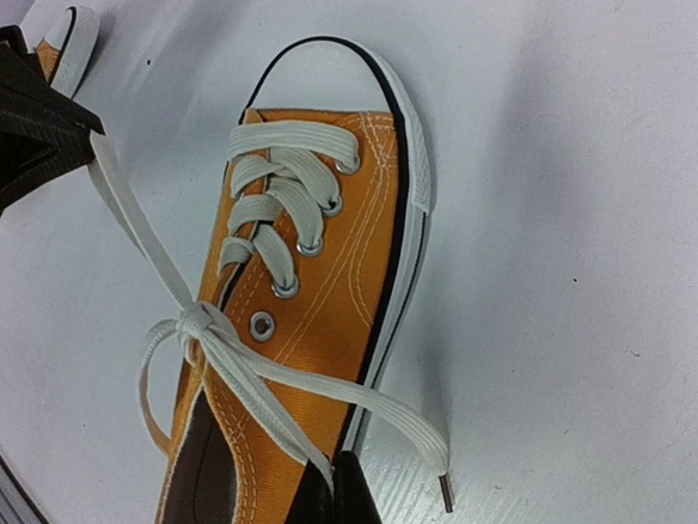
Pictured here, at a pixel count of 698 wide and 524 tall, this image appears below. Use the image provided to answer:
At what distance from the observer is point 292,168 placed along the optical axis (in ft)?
0.47

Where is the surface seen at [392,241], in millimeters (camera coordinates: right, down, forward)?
(16, -8, 150)

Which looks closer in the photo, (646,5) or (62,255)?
(646,5)

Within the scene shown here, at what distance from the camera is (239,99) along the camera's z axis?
0.22 metres

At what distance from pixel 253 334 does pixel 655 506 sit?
18.2 centimetres

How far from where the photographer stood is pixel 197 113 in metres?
0.23

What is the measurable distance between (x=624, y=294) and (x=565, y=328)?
29 millimetres

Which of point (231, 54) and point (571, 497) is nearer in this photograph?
point (571, 497)

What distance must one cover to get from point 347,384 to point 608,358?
0.11 metres

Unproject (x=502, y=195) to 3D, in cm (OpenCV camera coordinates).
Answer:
(6.6, -2.8, 16.6)

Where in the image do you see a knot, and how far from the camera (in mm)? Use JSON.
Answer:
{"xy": [201, 320], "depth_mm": 112}

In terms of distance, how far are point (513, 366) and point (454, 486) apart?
0.06 m

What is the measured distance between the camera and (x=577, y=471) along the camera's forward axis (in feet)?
0.45

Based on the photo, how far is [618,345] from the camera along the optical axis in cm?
14.1

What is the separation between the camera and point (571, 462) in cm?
13.8

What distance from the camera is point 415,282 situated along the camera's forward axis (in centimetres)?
17.1

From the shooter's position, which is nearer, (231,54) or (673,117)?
(673,117)

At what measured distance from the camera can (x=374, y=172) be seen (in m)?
0.15
